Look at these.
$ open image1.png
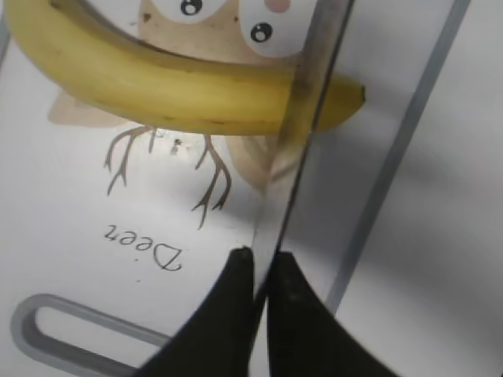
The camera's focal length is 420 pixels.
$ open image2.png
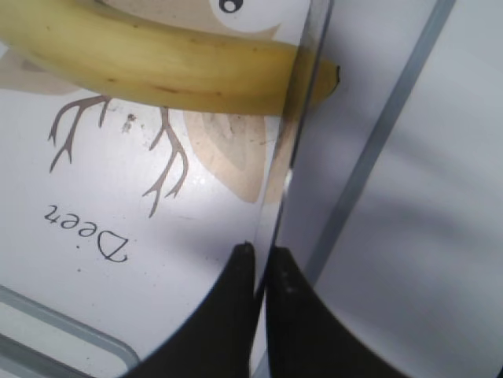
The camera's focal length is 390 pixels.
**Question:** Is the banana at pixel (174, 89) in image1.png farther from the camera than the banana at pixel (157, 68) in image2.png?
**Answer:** Yes

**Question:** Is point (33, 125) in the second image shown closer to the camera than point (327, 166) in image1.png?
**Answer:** Yes

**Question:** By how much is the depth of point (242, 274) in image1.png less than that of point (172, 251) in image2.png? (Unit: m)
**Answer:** 0.099 metres

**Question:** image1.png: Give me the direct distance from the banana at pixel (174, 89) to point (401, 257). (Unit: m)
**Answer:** About 0.160 metres

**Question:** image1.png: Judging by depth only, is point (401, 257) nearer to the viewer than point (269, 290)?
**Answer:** No

